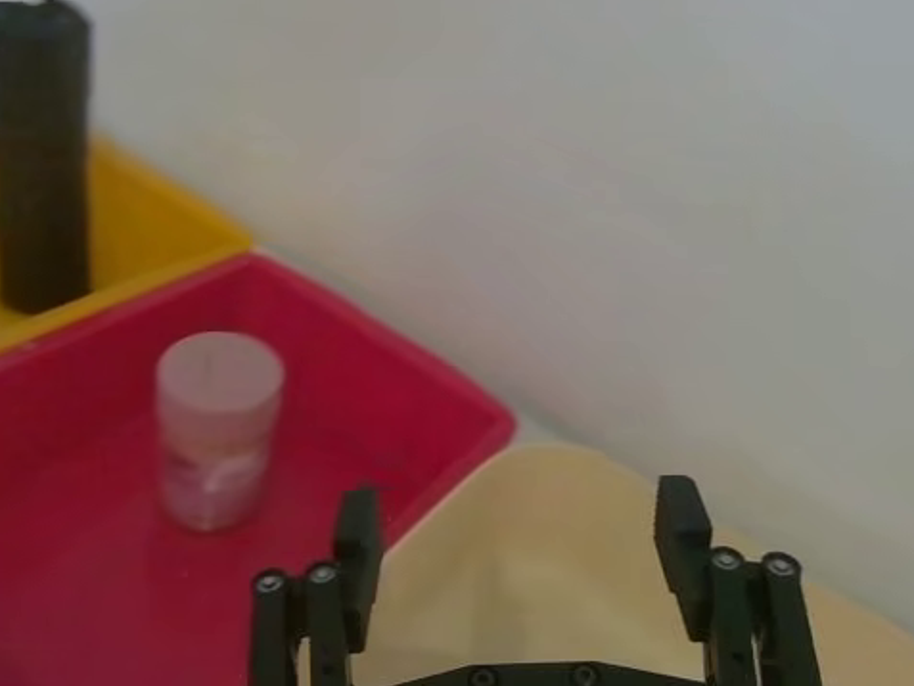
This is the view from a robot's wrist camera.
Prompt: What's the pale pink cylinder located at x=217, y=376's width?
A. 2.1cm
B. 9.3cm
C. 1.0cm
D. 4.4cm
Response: D.

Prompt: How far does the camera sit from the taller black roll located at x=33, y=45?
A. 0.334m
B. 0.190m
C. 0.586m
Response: A.

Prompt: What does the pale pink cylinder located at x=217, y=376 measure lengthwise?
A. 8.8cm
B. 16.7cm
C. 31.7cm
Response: A.

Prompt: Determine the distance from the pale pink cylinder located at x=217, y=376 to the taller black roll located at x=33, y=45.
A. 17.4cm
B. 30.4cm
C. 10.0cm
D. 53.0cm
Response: A.

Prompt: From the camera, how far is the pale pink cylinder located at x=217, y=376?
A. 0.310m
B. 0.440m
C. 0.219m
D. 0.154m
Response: A.

